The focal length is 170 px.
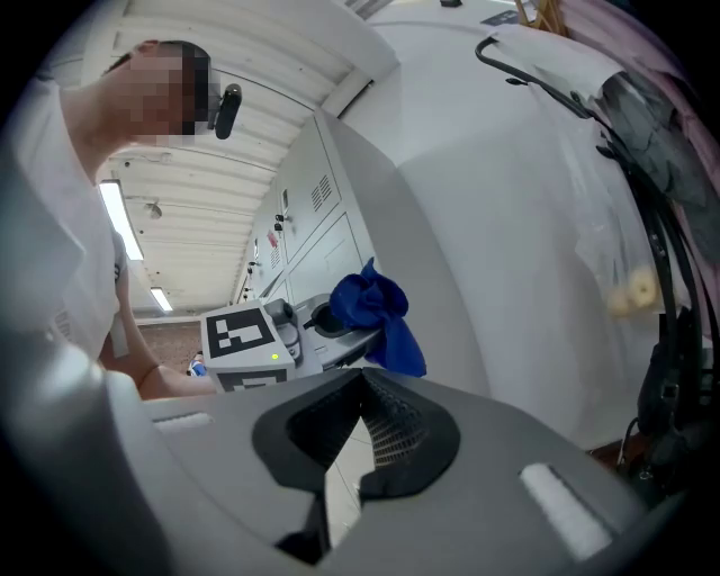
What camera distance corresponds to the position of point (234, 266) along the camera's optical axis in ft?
8.943

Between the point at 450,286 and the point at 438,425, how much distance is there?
479 mm

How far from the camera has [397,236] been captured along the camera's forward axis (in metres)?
0.319

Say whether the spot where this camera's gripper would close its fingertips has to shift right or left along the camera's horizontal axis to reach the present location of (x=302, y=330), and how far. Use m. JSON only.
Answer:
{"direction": "left", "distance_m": 0.058}

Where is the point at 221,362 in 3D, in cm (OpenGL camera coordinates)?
(-9.7, -5.3, -9.1)

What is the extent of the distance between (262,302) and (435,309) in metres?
0.657

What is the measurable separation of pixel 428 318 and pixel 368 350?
0.145 m

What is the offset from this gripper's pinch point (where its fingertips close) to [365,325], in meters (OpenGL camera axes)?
(0.010, 0.014, -0.061)

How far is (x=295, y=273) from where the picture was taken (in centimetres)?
42.5

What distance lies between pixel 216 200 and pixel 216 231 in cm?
56.3

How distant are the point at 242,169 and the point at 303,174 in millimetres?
1586

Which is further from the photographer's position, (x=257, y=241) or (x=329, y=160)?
(x=257, y=241)

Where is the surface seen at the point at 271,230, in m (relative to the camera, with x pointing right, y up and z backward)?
(-0.330, 0.207, -0.562)

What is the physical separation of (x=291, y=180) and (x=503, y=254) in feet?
2.303

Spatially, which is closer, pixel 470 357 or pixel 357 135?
pixel 470 357

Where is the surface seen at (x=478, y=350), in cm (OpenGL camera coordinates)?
(37.4, -20.5, -46.2)

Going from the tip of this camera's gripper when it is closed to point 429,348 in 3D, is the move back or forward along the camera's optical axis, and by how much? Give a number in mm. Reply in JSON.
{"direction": "forward", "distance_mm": 140}

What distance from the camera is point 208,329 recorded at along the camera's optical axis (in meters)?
0.112

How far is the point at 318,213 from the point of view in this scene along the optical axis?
1.141 ft

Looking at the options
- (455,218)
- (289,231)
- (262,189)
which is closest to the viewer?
(289,231)

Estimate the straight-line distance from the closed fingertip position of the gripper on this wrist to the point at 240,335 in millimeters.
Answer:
93

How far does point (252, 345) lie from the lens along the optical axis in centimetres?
11.4

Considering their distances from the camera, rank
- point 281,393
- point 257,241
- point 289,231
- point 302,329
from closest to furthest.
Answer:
point 281,393 → point 302,329 → point 289,231 → point 257,241

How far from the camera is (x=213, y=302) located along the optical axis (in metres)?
3.686

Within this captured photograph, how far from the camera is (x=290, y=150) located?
1.656ft

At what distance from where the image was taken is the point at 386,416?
76 mm

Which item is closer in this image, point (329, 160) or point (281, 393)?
point (281, 393)
